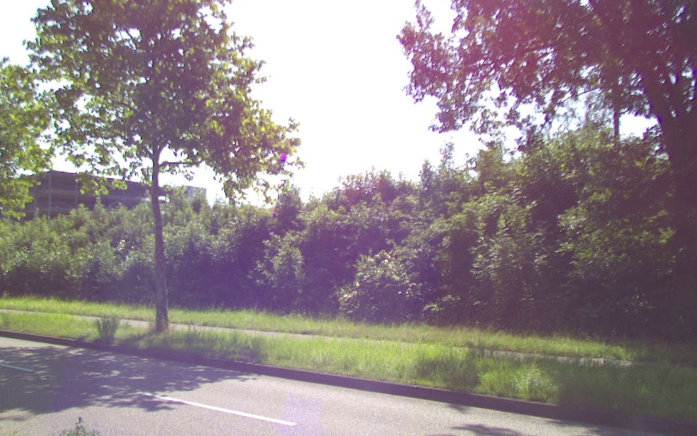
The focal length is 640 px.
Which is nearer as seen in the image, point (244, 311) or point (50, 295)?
point (244, 311)

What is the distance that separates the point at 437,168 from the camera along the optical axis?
31718 millimetres

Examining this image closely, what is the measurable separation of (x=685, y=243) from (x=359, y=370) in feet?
37.5

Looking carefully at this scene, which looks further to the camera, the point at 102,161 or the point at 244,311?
the point at 244,311

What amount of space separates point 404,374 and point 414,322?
12884mm

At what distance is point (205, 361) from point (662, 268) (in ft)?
42.4

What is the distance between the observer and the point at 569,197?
26.4m

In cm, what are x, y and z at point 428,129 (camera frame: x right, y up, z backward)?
(235, 259, -2019)

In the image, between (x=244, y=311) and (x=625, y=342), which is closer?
(x=625, y=342)

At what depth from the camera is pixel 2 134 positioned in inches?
1079

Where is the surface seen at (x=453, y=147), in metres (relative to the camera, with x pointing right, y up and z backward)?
(4.94, 3.27, -32.16)

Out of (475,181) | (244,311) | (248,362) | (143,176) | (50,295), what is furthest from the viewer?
(50,295)

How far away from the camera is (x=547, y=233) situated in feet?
76.5

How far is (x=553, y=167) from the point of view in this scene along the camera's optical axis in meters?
25.5

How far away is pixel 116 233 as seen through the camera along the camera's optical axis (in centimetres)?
3975

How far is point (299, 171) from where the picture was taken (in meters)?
18.7

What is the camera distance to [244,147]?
1595 cm

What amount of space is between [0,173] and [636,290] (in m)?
23.6

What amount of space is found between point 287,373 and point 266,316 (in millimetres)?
14918

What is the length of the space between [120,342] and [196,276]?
1674cm

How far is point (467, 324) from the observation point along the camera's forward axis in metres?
22.0

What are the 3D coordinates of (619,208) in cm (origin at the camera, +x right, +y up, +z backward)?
(731, 21, -1882)

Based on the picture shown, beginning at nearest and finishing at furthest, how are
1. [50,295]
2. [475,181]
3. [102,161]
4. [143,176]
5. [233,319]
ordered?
[102,161] → [143,176] → [233,319] → [475,181] → [50,295]
